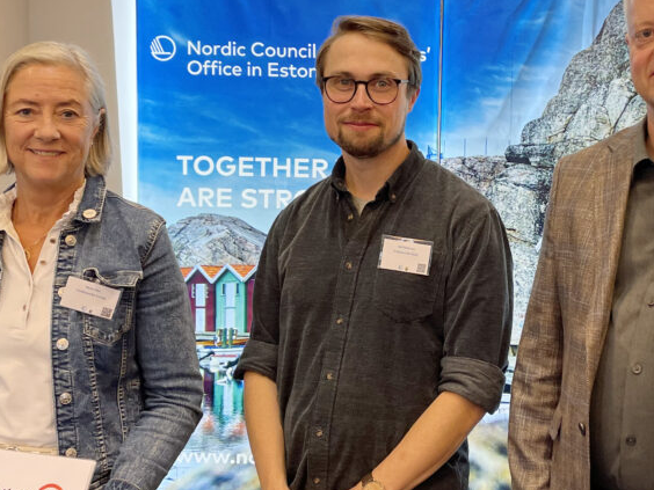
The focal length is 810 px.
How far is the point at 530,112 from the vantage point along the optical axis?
3.02 meters

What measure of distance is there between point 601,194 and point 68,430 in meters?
1.11

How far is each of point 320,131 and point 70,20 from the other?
5.05 ft

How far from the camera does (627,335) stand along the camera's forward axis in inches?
56.4

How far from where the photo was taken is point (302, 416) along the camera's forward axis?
1761 mm

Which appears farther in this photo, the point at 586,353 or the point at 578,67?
the point at 578,67

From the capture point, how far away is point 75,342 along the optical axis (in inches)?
61.2

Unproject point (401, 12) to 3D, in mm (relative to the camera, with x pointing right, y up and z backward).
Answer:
(284, 883, -3032)

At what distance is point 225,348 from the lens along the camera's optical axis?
310cm

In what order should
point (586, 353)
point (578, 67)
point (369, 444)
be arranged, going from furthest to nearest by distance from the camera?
point (578, 67) → point (369, 444) → point (586, 353)

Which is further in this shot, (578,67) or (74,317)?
(578,67)

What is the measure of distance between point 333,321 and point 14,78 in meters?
0.81

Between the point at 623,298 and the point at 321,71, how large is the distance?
2.69ft

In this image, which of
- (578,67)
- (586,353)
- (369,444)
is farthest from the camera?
(578,67)

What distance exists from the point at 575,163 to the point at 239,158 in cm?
170

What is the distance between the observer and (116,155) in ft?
12.2

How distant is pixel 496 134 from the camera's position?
3044 millimetres

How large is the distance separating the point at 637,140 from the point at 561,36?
1.59m

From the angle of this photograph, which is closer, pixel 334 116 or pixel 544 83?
pixel 334 116

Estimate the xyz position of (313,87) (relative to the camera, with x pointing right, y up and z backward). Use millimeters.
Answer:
(-49, 602, -3083)

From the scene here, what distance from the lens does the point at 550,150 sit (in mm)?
3018

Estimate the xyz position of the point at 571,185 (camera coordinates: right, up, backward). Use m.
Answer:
(0.49, 0.12, -1.60)

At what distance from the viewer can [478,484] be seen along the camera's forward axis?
3.09m
